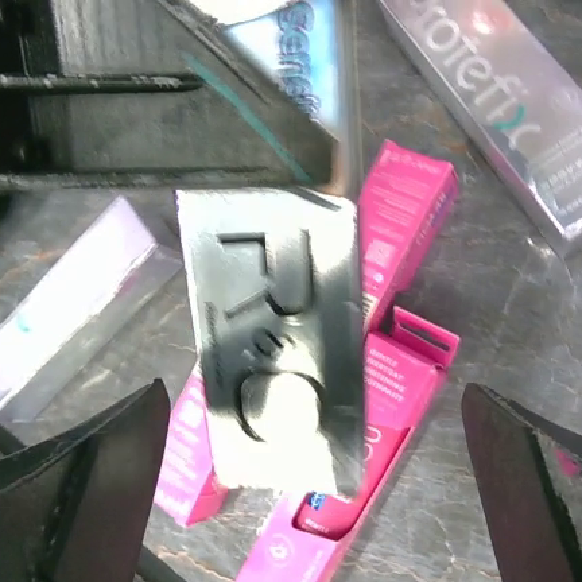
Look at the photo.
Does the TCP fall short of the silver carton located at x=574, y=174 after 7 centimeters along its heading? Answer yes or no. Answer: yes
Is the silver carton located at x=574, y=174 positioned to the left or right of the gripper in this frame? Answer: right
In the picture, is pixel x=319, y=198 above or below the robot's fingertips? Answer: above
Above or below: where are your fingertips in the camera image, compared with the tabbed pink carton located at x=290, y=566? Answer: above
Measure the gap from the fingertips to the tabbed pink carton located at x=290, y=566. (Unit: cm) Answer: 14.7
